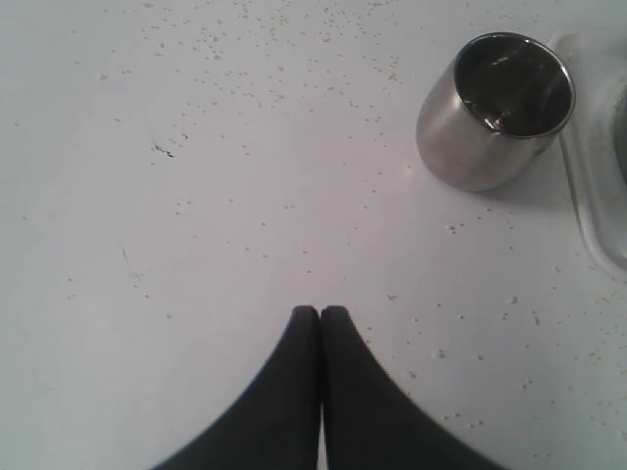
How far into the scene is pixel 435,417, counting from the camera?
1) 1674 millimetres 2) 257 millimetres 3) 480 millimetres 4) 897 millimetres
2
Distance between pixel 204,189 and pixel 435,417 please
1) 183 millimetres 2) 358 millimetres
1
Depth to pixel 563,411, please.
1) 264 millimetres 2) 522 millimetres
1
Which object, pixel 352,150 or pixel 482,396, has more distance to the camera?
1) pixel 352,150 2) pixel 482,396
1
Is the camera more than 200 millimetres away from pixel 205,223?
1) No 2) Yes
2
